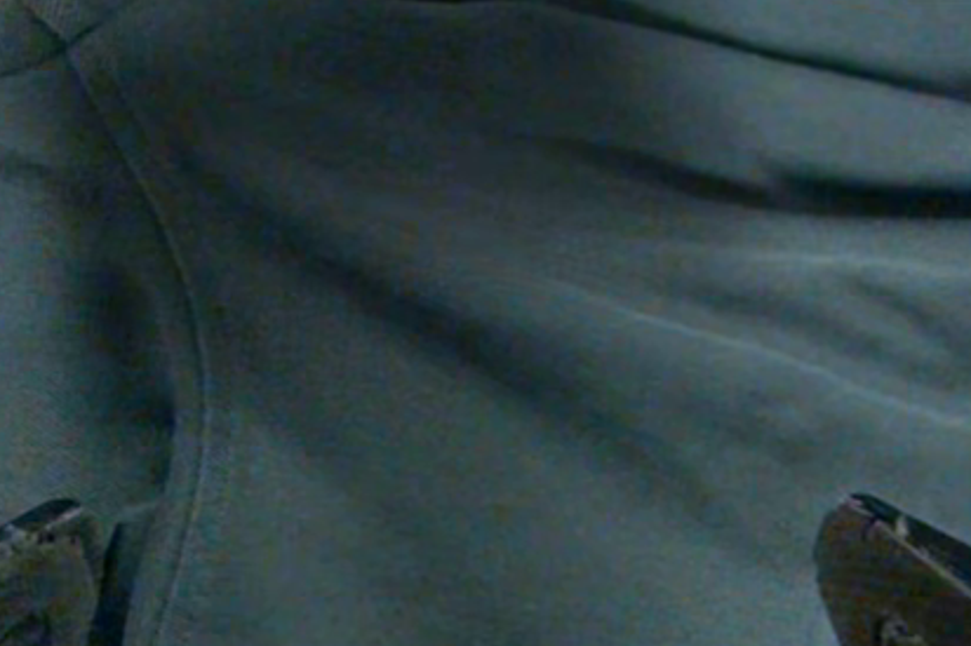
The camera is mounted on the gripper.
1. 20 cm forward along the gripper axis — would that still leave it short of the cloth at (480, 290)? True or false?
False.
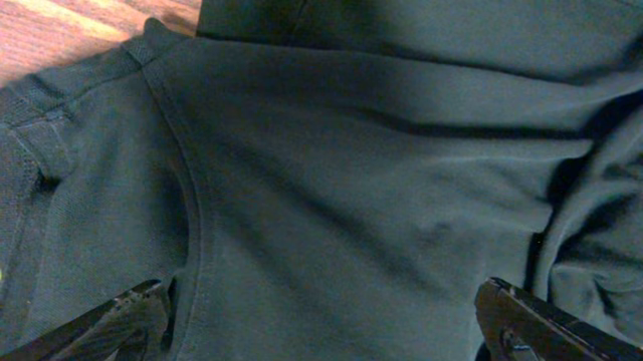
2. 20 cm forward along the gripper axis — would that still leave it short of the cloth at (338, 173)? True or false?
False.
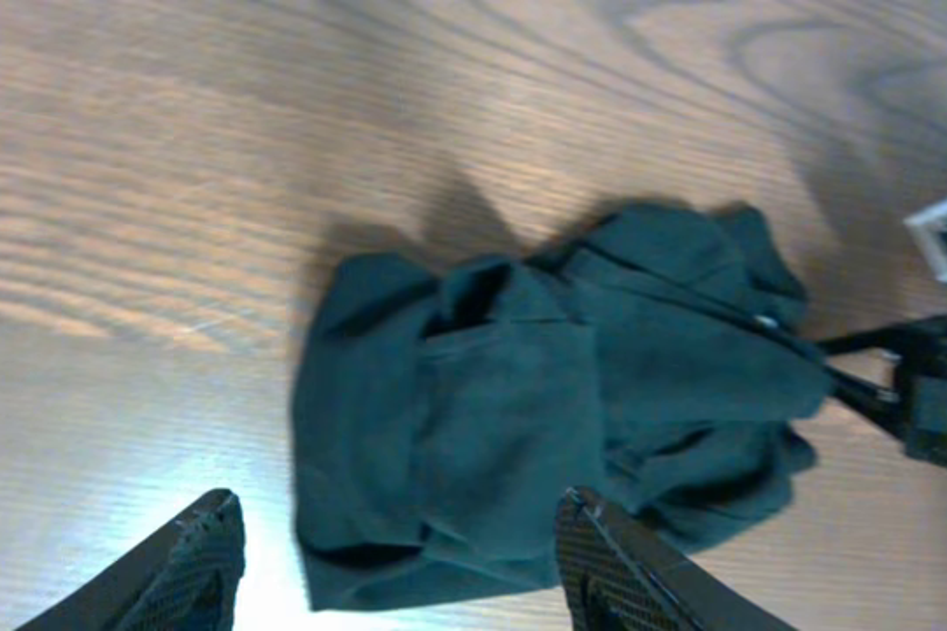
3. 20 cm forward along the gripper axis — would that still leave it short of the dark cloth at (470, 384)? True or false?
False.
